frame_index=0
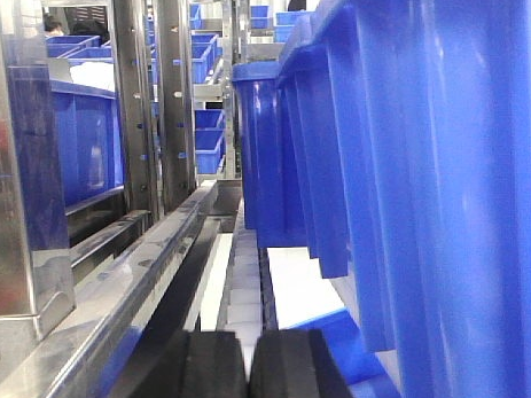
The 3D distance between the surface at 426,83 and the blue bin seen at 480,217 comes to 4.1 centimetres.
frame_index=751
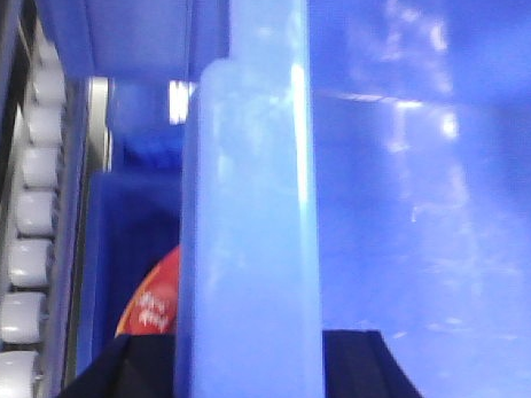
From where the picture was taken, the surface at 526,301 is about 29.5 centimetres away.
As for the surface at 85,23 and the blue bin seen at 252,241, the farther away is the surface at 85,23.
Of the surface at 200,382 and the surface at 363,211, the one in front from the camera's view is the surface at 200,382.
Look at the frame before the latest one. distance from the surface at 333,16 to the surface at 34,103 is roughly 12.8 centimetres
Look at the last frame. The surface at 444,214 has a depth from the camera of 30.3 centimetres.
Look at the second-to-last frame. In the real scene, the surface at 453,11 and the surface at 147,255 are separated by 32.4 centimetres, point to point.
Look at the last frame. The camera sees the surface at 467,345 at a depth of 28.1 centimetres.
